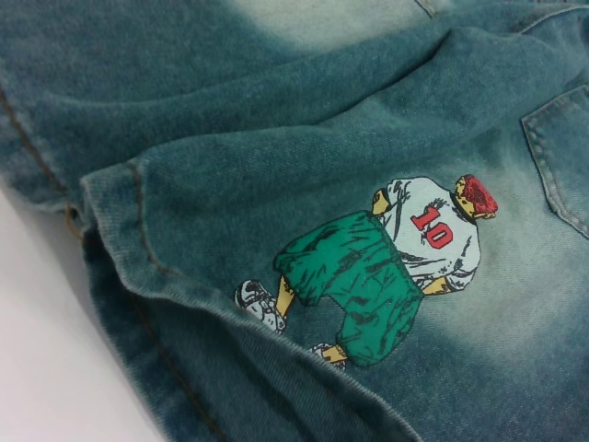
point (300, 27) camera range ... 0.279 meters.
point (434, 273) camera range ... 0.249 meters.
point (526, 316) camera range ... 0.267 meters.
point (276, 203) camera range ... 0.219 meters.
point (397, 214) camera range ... 0.253 meters.
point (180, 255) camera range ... 0.191 meters.
